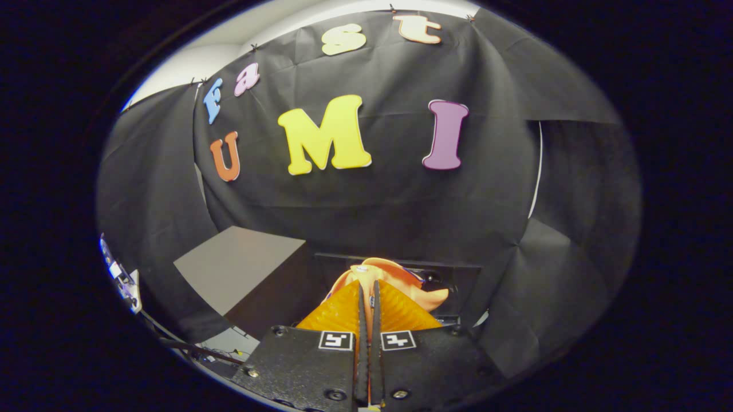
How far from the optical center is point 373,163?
64.0 centimetres

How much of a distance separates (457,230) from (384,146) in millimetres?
459

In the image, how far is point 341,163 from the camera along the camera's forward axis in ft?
2.128

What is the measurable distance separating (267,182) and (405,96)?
705 mm

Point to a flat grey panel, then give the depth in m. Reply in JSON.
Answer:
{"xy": [240, 266], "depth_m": 0.344}

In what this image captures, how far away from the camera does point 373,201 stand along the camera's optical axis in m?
0.712

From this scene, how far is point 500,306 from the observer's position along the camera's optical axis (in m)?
0.557

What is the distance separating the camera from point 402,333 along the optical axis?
0.069 meters

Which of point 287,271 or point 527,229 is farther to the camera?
point 527,229

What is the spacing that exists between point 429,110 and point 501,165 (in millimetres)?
327

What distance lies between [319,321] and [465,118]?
69.5 cm

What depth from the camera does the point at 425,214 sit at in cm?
70.0

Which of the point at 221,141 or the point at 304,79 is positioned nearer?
the point at 304,79

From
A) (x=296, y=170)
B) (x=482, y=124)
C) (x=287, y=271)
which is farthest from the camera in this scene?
(x=296, y=170)

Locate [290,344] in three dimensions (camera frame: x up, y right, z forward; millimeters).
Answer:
(-65, -35, 55)

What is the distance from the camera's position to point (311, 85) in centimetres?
53.0

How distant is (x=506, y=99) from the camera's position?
39.5 centimetres

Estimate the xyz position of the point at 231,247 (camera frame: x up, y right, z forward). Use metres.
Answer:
(-0.110, -0.395, 0.414)
